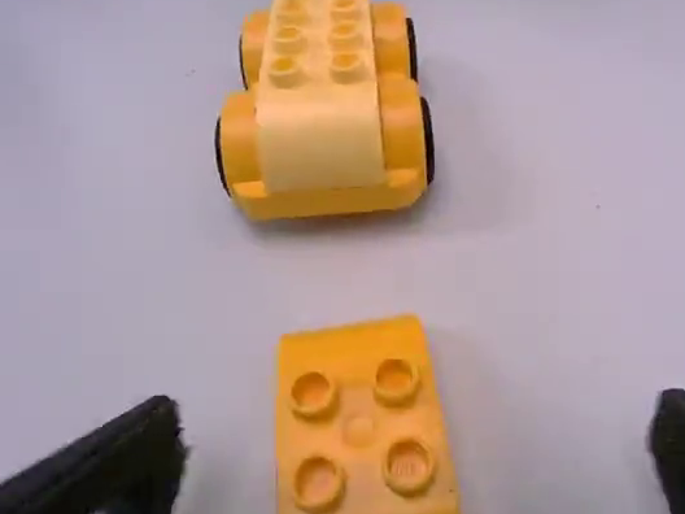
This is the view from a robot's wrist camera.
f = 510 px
Work out how far the gripper fingertips are from the four-studded yellow brick. Report lengths in m. Leave out the unit.
Answer: 0.010
